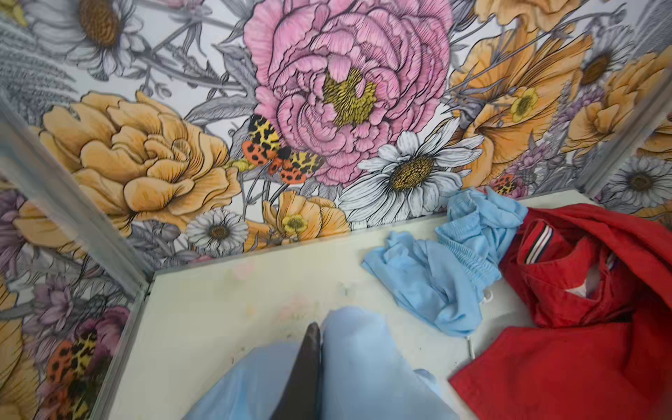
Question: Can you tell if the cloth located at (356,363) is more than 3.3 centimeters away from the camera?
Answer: Yep.

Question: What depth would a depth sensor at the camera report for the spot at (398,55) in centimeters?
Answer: Approx. 38.3 centimeters.

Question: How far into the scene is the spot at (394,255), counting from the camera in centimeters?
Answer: Approx. 50.3 centimeters.

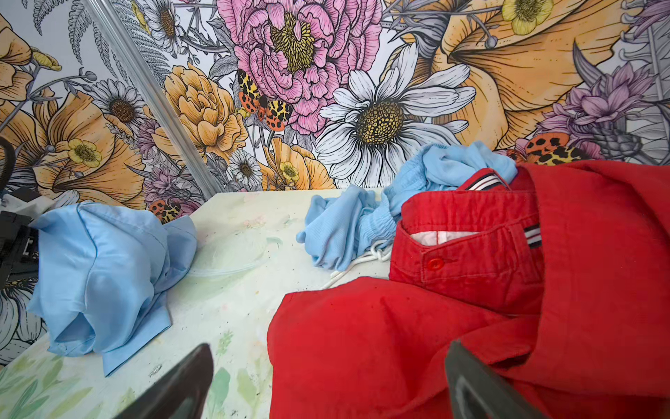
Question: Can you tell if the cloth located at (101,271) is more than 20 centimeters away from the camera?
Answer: Yep.

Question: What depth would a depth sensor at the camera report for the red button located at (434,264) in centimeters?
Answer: Approx. 22.9 centimeters.

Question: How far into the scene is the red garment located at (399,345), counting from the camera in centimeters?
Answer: Approx. 20.7 centimeters.

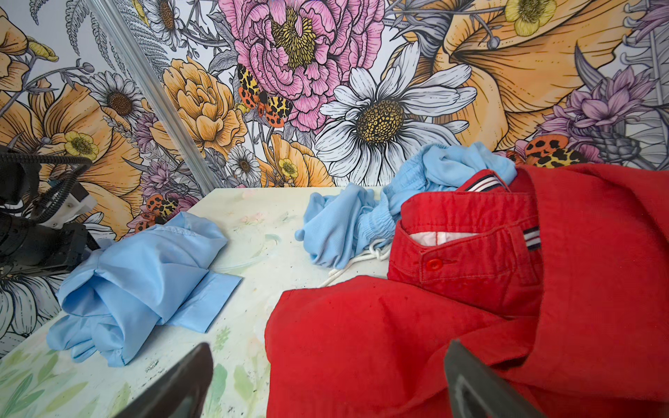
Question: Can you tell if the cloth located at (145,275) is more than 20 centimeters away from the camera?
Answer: Yep.

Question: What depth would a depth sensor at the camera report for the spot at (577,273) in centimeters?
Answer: Approx. 17.0 centimeters.

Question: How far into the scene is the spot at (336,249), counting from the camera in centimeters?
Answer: Approx. 35.6 centimeters.

